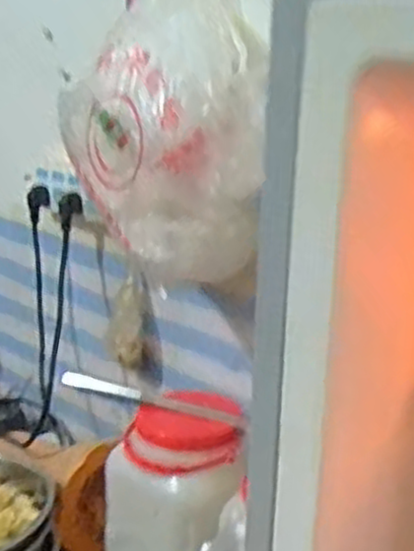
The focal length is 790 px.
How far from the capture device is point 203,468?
3.153ft

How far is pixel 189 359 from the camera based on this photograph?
123.2cm

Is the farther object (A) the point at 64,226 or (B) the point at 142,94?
(A) the point at 64,226

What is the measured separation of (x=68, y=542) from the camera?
3.922 ft

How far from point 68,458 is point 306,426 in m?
0.90

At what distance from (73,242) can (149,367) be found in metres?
0.25

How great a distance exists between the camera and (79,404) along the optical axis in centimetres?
139.6

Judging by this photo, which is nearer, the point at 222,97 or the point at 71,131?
the point at 222,97

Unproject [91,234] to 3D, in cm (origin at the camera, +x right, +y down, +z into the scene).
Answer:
(-19.0, -6.5, 133.3)

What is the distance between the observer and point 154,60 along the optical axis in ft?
3.03

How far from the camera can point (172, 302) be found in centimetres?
119.2

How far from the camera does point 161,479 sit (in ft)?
3.23

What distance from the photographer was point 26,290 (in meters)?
1.58

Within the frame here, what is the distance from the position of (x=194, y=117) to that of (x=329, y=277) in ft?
1.90

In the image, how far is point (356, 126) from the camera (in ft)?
1.05

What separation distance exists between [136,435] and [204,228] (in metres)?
0.30

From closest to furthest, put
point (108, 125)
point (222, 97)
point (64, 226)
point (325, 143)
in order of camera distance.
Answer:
point (325, 143)
point (222, 97)
point (108, 125)
point (64, 226)

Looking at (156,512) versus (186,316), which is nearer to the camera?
(156,512)

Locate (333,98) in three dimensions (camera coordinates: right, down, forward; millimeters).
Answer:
(51, -70, 319)

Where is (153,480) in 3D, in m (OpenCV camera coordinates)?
(-0.069, 0.263, 0.995)

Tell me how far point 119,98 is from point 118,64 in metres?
0.04

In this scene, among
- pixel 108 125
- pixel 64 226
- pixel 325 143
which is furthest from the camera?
pixel 64 226

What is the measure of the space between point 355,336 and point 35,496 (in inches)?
34.85
